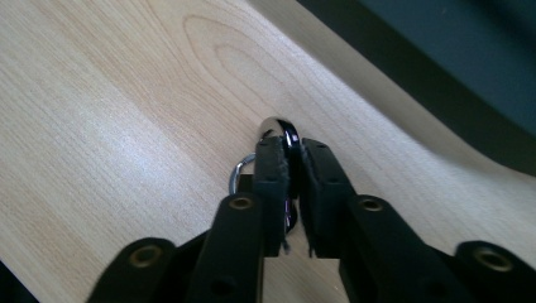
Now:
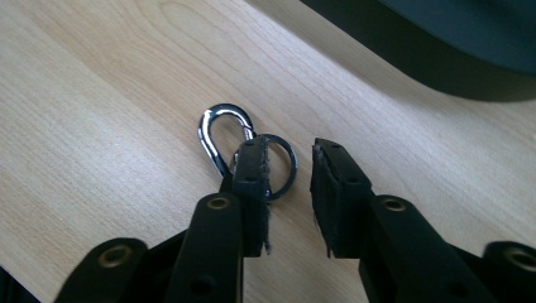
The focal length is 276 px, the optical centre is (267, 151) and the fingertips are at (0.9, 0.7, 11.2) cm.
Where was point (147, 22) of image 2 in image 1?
[200, 64]
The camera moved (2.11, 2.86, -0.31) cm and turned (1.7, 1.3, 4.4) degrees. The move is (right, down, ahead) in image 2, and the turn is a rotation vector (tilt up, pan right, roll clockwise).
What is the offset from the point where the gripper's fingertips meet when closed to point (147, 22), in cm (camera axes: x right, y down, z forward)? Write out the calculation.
In image 1: (200, 64)
Lens distortion: small
Without the rotation = (200, 64) rotated by (-1.7, -1.3, -4.4) degrees = (188, 78)
Shift in y = 78 - 22 = 56 px
Pixels from centre = 78 - 151 = -73 px
Depth = (focal length * move down - pixels from centre * move ahead) / shift = (276 * 2.86 - (-73) * (-0.31)) / 56 = (789.36 - 22.63) / 56 = 766.73 / 56 = 13.7 cm
Right of the camera = (x - centre x) * depth / focal length = (147 - 267) * 13.7 / 276 = -6.0 cm
Down from the camera = (y - centre y) * depth / focal length = (22 - 151) * 13.7 / 276 = -6.4 cm
Offset = (right, down, depth) - fingertips = (-6.0, -6.4, 13.7) - (0.9, 0.7, 11.2) = (-6.9, -7.1, 2.5) cm
If I closed now, would that point be between the fingertips? no
